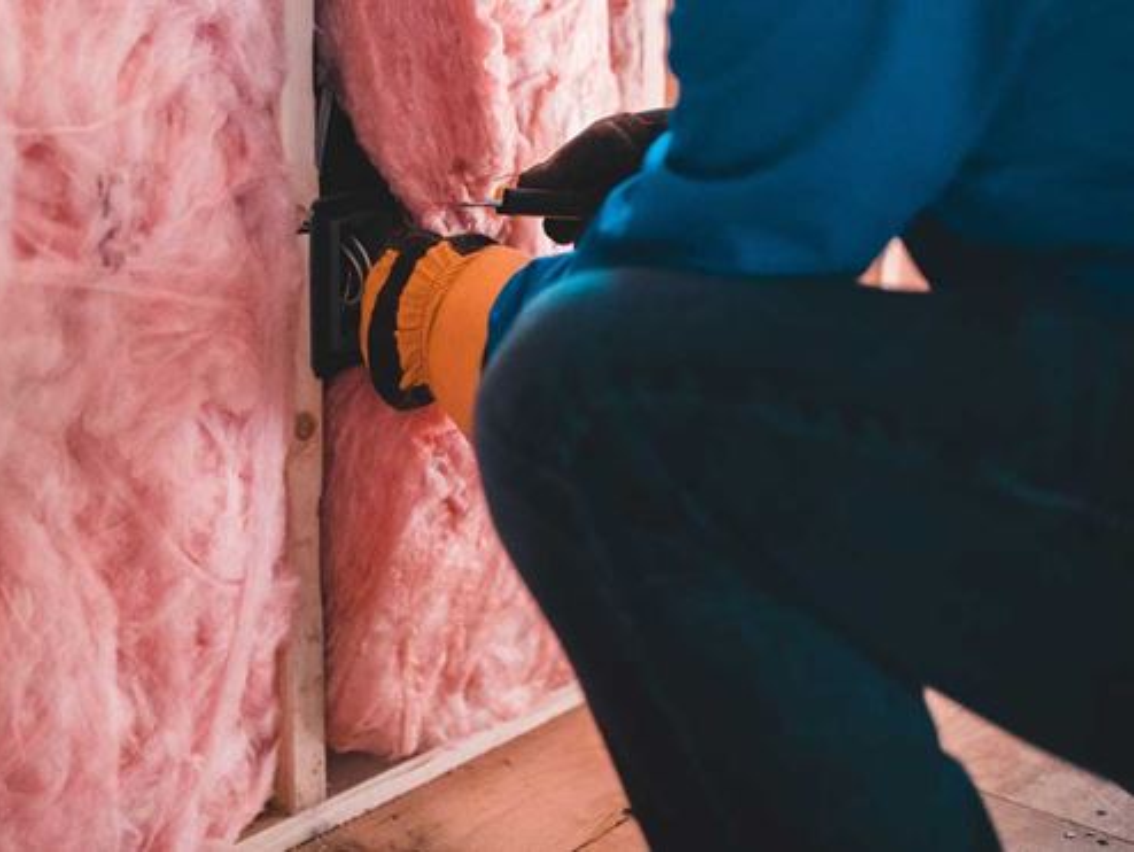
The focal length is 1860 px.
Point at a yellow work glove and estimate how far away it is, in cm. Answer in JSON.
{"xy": [432, 320], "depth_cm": 124.6}
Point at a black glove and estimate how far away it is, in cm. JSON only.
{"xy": [595, 164], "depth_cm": 122.7}
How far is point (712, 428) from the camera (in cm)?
85.7
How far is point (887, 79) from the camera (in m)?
0.843
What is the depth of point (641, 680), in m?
0.890
